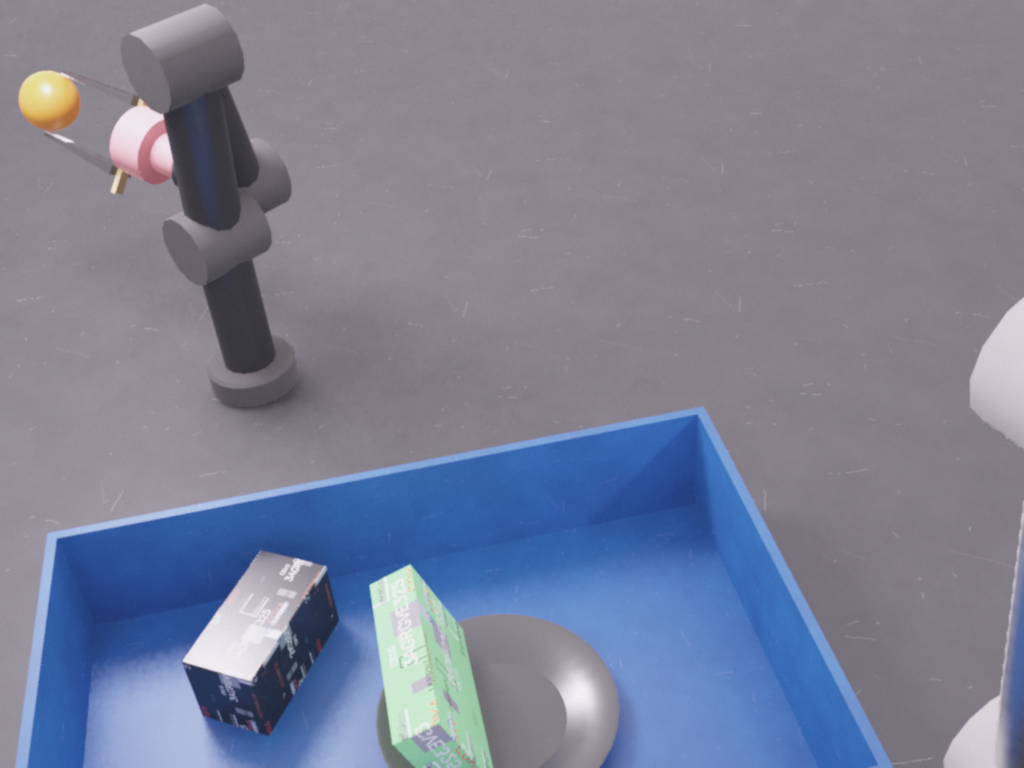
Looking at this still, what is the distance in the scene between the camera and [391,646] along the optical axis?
932 millimetres

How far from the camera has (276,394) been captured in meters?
1.36

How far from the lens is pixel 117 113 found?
1987 mm

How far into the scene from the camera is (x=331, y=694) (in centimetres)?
103.8

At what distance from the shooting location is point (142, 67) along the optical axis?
110.3 centimetres

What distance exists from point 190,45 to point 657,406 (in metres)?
0.60

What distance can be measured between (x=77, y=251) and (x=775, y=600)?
111.6cm

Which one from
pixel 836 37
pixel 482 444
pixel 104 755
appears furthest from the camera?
pixel 836 37

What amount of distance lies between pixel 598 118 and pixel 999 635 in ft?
3.49

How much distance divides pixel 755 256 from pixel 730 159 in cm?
25.4

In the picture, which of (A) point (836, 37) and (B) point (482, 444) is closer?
(B) point (482, 444)

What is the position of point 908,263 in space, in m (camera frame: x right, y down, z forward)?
(0.491, -0.149, 1.484)

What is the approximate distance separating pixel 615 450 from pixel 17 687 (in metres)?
0.58

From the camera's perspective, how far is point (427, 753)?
0.88 metres

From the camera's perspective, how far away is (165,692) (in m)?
1.05

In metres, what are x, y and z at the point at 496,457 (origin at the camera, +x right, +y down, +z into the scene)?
(-0.014, 0.067, 1.093)

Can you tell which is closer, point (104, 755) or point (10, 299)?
point (104, 755)

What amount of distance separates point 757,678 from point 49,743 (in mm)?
574

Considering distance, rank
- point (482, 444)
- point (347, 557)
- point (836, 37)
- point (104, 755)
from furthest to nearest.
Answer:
point (836, 37) > point (482, 444) > point (347, 557) > point (104, 755)

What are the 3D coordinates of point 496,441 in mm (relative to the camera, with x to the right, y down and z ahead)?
(-17, 62, 1283)

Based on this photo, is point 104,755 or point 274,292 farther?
point 274,292

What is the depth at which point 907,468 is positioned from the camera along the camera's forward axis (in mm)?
1206

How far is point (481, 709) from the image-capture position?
3.314 feet
